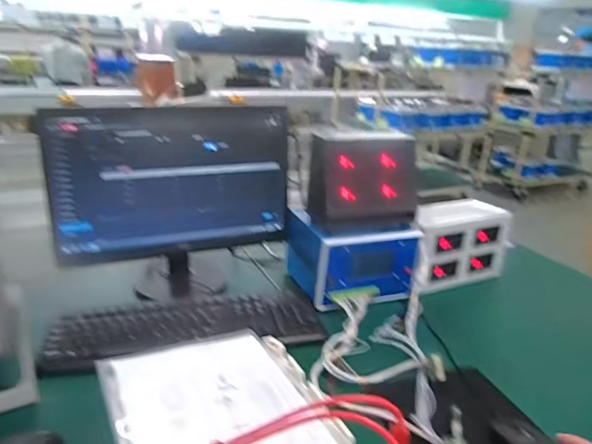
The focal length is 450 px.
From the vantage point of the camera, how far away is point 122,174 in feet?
2.523

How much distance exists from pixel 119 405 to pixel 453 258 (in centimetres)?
73.1

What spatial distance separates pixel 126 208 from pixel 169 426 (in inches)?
19.64

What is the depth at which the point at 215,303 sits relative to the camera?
0.794 m

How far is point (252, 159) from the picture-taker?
867 millimetres

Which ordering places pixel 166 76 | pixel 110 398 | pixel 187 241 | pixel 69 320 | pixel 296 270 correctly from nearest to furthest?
1. pixel 110 398
2. pixel 69 320
3. pixel 187 241
4. pixel 296 270
5. pixel 166 76

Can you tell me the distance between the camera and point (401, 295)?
0.871m

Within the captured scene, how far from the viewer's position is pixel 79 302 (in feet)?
2.688

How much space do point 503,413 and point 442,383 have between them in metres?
0.086

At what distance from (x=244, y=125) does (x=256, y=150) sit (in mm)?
52

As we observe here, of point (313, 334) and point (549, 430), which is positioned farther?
point (549, 430)

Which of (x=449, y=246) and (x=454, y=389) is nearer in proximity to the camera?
(x=454, y=389)

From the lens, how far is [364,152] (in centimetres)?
80.8

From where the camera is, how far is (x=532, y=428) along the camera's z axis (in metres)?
0.586

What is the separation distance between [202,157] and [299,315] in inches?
13.15

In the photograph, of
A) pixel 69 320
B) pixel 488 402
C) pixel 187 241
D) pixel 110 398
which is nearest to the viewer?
pixel 110 398

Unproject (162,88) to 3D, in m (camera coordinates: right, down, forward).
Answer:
(-0.787, -0.789, 2.642)

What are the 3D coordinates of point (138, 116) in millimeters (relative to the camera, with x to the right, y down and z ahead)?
(-268, -180, 761)

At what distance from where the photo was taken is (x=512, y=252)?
1002mm

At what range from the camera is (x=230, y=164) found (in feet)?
2.783

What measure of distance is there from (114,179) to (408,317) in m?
0.555

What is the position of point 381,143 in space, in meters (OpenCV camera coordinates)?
(0.151, -0.140, 0.820)

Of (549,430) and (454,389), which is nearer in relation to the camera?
(454,389)
